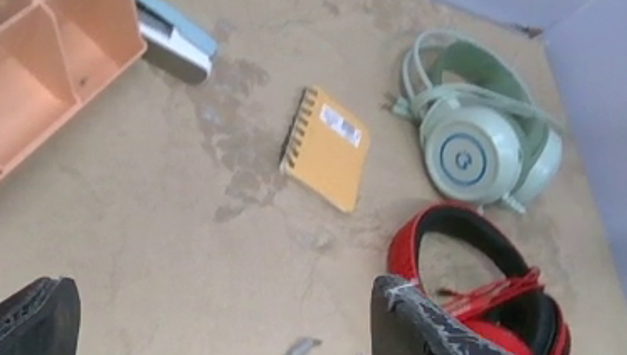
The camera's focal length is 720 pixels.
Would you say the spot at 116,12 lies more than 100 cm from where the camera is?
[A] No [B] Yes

[A] No

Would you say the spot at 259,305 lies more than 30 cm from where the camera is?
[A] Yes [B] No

[A] Yes

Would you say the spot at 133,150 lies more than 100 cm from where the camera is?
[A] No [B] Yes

[A] No

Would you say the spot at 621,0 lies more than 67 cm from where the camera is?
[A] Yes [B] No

[A] Yes

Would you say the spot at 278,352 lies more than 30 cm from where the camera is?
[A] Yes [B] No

[A] Yes

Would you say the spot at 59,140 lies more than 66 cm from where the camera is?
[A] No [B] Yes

[A] No

